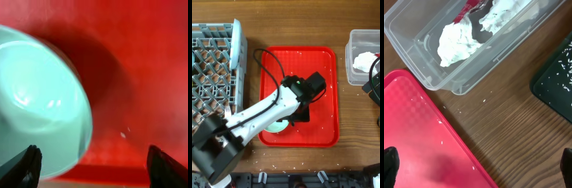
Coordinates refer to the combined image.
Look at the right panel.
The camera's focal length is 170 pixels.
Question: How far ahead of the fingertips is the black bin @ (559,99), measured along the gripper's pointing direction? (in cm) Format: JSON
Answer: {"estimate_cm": 21.5}

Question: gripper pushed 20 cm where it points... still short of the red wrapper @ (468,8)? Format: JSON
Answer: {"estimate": true}

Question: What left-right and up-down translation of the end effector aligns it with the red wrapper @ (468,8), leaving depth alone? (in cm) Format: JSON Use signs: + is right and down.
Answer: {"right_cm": -2.4, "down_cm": -8.6}

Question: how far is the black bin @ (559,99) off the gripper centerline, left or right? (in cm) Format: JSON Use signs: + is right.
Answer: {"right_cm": 15.0}

